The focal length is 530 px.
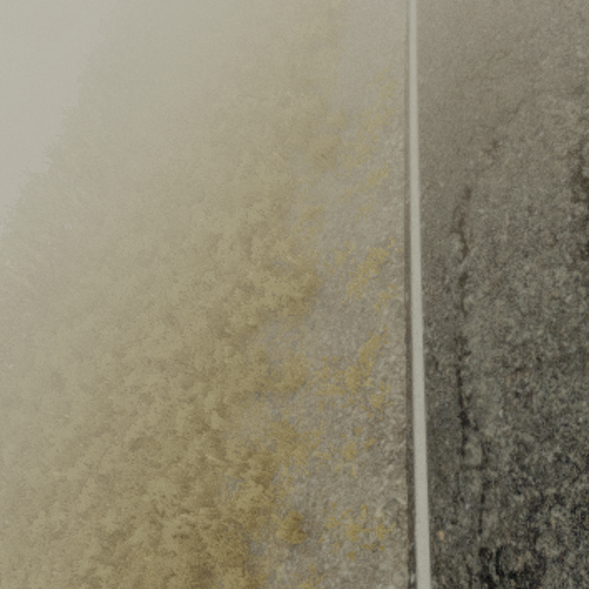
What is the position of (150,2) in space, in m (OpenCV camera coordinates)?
(-6.65, -13.97, 28.58)

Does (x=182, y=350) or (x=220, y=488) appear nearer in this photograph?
(x=220, y=488)

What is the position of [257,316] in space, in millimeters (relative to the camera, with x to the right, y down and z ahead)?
(-608, 450, 9811)

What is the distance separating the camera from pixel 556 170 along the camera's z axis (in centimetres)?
676

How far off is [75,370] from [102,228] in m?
6.36

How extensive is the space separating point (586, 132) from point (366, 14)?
351 inches

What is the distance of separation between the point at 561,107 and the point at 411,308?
11.6 feet

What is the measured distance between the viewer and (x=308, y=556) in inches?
255

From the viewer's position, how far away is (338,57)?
13.7 m

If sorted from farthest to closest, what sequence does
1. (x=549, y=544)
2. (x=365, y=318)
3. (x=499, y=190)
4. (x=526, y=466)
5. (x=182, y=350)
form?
(x=182, y=350), (x=365, y=318), (x=499, y=190), (x=526, y=466), (x=549, y=544)

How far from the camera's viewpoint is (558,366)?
5311 millimetres

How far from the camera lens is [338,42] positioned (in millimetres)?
14205

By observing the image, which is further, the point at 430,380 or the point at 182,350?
the point at 182,350

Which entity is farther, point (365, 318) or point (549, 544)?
point (365, 318)

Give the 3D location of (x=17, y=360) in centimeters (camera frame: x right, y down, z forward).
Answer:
(-766, 197, 1623)

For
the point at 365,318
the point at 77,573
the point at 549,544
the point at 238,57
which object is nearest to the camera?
the point at 549,544

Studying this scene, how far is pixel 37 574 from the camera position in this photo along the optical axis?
1035cm

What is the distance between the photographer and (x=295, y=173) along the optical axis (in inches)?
474

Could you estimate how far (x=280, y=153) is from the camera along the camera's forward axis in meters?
12.8

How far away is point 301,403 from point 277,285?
2.12 meters

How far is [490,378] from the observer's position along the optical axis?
230 inches
